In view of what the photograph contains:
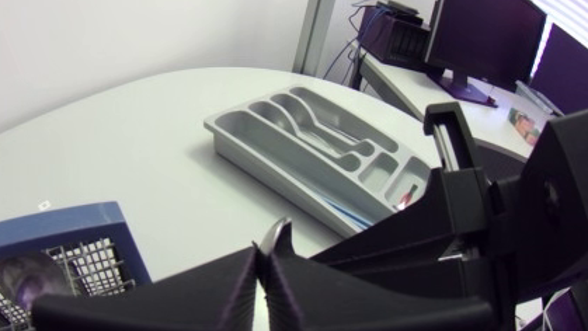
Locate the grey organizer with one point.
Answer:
(315,150)

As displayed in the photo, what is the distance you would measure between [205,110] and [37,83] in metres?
0.376

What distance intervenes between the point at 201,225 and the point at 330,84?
2.064 ft

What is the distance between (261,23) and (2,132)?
0.849 m

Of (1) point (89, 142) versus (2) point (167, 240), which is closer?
(2) point (167, 240)

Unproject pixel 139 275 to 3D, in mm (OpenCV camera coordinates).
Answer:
(-87, 64, 159)

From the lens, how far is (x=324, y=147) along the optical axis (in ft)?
1.890

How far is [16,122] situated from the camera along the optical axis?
466mm

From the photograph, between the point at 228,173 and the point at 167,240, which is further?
the point at 228,173

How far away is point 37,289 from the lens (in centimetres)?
12.9

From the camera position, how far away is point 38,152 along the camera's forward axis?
42.0 cm

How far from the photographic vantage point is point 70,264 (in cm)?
19.1

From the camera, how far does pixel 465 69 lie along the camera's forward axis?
1.108 meters

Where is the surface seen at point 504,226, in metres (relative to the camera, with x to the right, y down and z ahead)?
(0.086, 0.024, 0.106)

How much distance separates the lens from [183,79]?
734 mm

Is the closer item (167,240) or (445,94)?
(167,240)

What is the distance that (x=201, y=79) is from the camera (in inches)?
29.57

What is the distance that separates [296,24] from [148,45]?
2.188 feet
